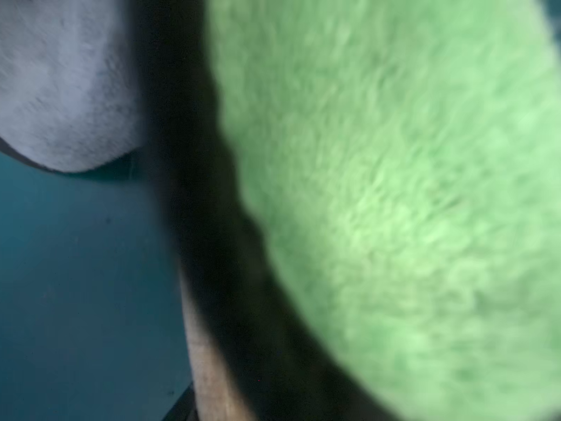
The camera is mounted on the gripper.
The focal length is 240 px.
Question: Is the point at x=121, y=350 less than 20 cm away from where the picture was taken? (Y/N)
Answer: Y.

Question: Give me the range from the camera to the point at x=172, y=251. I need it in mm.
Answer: It's about 113 mm away.

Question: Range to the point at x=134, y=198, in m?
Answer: The camera is 0.11 m from the point at x=134, y=198.

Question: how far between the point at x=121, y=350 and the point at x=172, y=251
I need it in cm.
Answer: Straight line: 5 cm.

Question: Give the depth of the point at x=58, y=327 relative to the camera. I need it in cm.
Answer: Roughly 12 cm.

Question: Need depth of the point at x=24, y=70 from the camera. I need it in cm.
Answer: It's roughly 11 cm from the lens.

